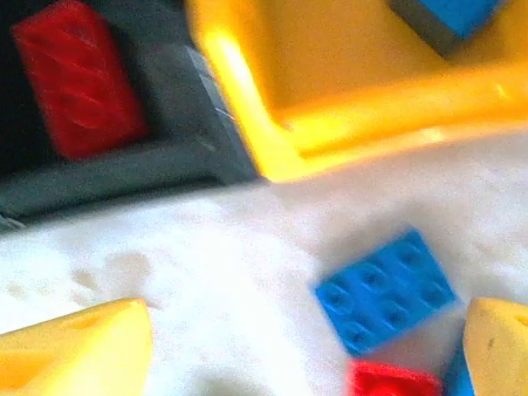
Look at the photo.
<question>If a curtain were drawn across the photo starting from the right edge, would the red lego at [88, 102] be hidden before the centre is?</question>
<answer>no</answer>
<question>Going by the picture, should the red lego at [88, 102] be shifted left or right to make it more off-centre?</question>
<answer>left</answer>
